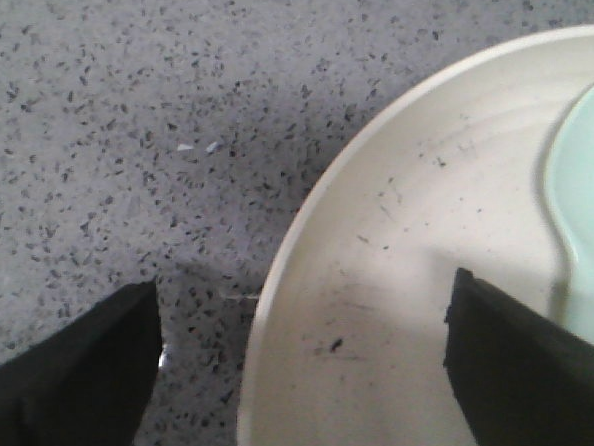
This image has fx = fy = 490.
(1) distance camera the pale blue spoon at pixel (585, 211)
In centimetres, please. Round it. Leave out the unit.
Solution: 14
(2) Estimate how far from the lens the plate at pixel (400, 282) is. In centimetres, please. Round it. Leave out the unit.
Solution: 14
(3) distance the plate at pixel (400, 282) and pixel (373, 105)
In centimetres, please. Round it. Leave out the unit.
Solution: 6
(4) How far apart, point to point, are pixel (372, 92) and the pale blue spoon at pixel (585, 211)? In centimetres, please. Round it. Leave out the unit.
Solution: 7
